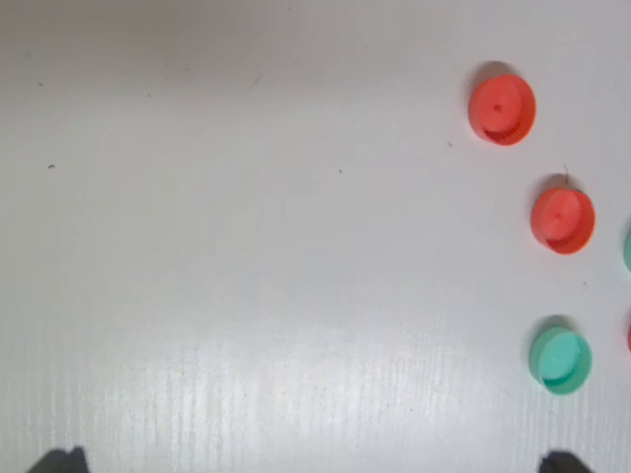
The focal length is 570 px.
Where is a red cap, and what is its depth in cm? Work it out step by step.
Pixel: (503, 100)
Edge pixels: (487, 140), (519, 77)
Apparent size = sqrt((519 - 487)^2 + (140 - 77)^2) = 71 px
Physical size ≈ 2.7 cm
Depth = focal length * physical size / apparent size = 570 * 2.7 / 71 = 21.7 cm
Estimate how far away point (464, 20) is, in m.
0.225
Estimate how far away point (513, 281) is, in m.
0.242
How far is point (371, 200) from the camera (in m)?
0.222
